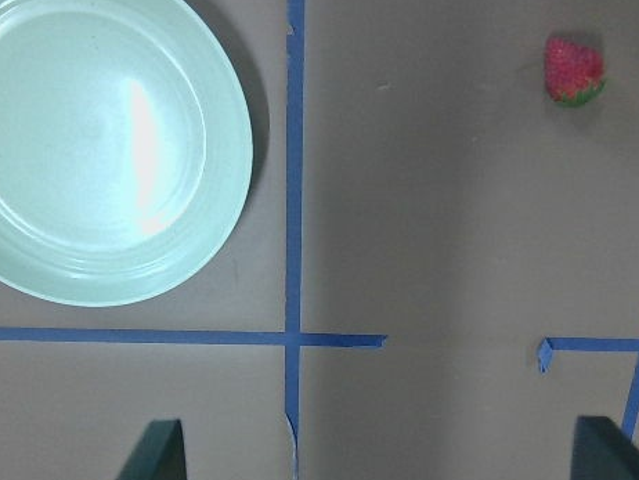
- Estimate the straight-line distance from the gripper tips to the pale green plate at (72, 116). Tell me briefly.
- The gap is 0.298 m.
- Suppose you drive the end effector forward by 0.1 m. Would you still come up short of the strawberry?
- yep
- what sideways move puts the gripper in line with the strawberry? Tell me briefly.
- 0.114 m right, approximately.
